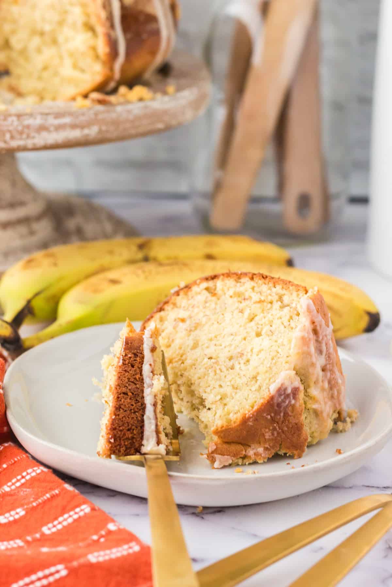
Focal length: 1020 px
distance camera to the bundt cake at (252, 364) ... 47.4 centimetres
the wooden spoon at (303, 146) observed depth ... 76.7 centimetres
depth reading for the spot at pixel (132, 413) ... 45.1 centimetres
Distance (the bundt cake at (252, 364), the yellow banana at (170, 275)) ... 15.1 centimetres
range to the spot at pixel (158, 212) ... 91.1 centimetres
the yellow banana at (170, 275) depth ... 61.2 centimetres
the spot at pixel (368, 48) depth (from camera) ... 86.1 centimetres
